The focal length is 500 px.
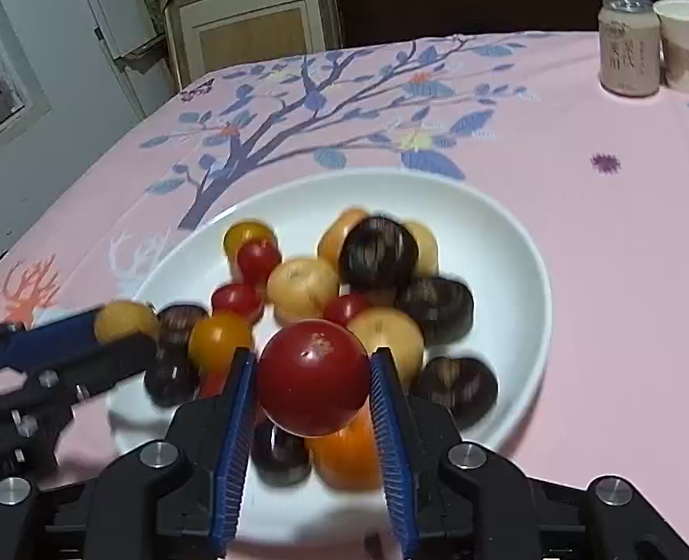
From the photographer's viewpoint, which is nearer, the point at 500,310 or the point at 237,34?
the point at 500,310

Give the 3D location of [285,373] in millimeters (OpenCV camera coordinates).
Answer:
(-13, 21, 111)

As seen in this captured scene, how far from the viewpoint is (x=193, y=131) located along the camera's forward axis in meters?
0.572

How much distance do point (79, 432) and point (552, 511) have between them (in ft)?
0.997

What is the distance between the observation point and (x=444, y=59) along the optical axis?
0.546 metres

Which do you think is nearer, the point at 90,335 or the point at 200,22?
the point at 90,335

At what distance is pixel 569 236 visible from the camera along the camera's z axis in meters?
0.306

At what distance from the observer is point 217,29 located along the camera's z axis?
1.395 metres

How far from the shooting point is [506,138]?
1.320ft

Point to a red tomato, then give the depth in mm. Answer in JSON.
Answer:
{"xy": [314, 376], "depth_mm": 110}

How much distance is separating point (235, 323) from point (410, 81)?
1.264ft

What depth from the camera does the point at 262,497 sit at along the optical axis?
0.221 meters

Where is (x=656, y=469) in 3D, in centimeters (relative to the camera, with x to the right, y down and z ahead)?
(14.6, 9.1, 18.5)

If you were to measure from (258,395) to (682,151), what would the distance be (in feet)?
1.281

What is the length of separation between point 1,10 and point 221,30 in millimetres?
713

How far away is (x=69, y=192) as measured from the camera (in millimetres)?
535

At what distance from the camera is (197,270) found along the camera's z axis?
0.343m

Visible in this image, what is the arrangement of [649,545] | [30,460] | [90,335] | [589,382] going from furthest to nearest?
[589,382] > [90,335] > [30,460] > [649,545]
